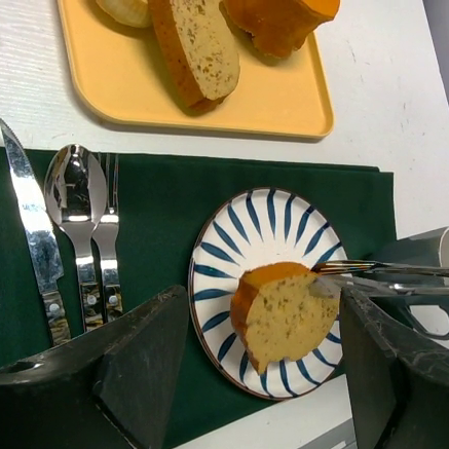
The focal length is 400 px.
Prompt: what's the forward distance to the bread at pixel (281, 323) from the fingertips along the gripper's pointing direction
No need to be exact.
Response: roughly 0.09 metres

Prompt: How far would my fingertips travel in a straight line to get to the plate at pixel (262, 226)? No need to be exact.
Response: roughly 0.25 metres

